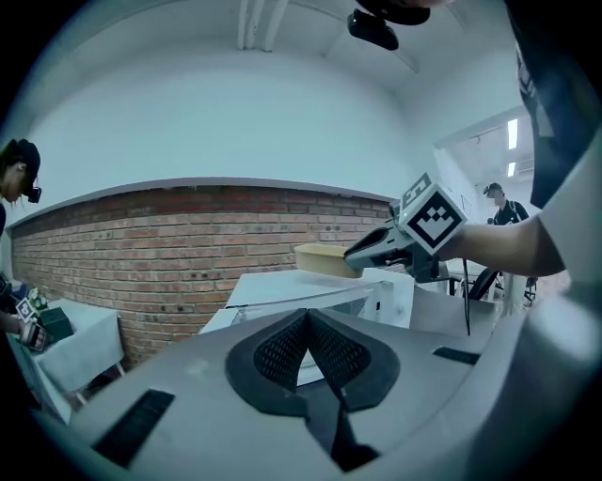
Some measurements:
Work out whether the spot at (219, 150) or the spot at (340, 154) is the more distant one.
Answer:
the spot at (340, 154)
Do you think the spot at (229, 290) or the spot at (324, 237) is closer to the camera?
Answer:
the spot at (229, 290)
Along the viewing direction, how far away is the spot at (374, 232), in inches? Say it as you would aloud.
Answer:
nine inches
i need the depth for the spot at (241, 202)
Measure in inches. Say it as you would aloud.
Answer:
twenty-seven inches
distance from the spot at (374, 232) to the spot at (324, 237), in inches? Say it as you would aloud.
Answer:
twenty-five inches
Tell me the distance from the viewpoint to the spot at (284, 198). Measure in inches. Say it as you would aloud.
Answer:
thirty-one inches
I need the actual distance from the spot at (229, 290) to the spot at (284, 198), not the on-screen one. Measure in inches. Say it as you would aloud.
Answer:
twenty-three inches
